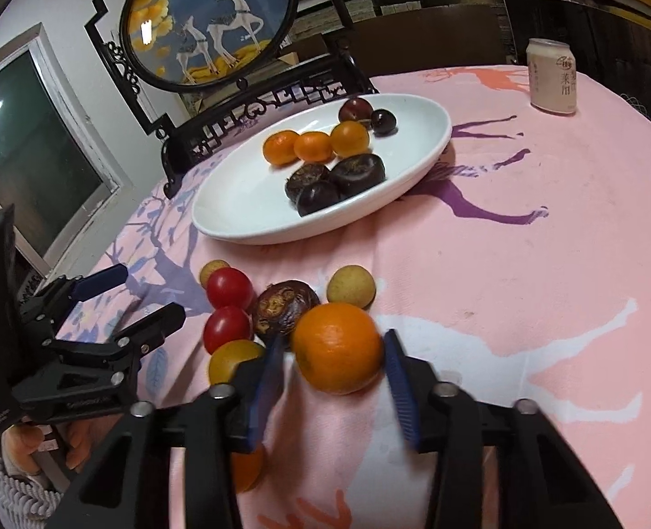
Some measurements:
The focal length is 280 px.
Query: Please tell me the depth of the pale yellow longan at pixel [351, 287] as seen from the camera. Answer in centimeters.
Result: about 14 cm
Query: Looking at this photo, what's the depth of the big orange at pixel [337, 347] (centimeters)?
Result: about 10 cm
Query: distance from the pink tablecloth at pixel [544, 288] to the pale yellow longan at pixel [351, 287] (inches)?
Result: about 4 in
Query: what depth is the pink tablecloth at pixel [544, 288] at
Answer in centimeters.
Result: about 11 cm
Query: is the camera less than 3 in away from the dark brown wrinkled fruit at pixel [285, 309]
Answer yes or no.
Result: no
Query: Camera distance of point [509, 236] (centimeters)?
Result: about 14 cm
